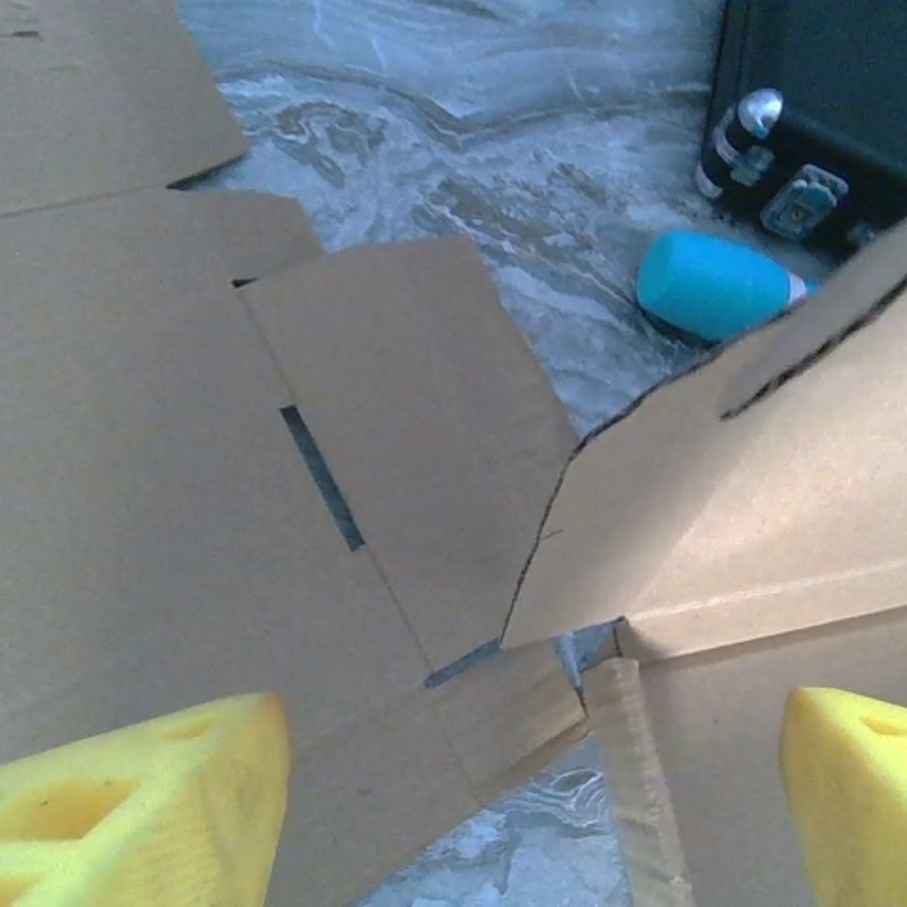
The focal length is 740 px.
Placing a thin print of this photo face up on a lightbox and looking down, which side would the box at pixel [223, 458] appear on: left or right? left
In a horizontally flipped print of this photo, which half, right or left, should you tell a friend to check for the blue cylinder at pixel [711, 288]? left
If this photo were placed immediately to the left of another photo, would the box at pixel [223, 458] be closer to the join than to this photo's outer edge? no
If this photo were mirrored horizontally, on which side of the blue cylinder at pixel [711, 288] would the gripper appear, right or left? right
